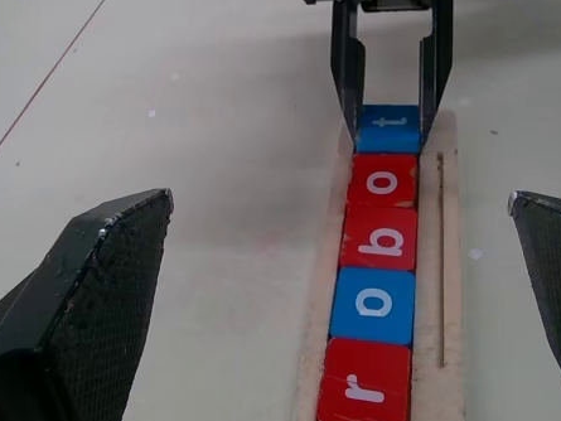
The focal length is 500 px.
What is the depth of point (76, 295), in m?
0.063
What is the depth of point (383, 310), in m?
0.191
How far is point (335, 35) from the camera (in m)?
0.242
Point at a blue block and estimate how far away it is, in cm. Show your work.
Pixel: (373, 305)
Endpoints: (335, 301), (413, 309)
Size in the image = sqrt((413 - 335)^2 + (309 - 301)^2) = 78 px
Actual size ≈ 3.0 cm
Distance from the camera = focal length * actual size / size in the image = 500 * 3.0 / 78 = 19.2 cm
